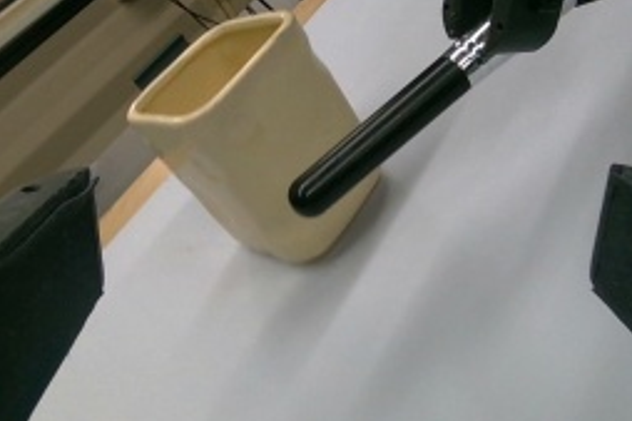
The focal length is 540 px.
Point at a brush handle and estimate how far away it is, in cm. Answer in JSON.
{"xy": [439, 88], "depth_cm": 19.6}
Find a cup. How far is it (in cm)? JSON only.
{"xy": [245, 113], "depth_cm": 23.7}
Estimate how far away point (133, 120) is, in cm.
26.9
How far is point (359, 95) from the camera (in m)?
0.389
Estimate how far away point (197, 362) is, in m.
0.281
